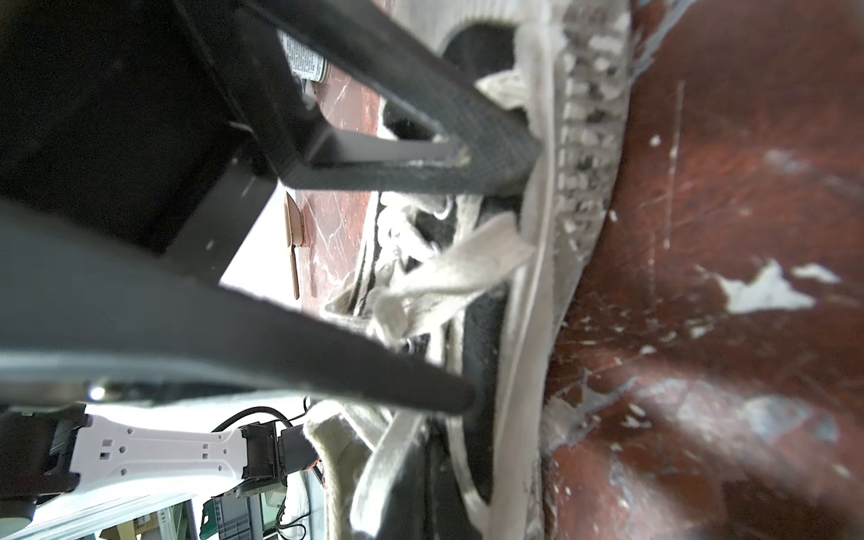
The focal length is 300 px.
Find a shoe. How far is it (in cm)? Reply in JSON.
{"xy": [460, 285], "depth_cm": 7.2}
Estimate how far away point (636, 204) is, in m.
0.079
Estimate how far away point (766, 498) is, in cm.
6.2
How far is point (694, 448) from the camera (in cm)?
7.2
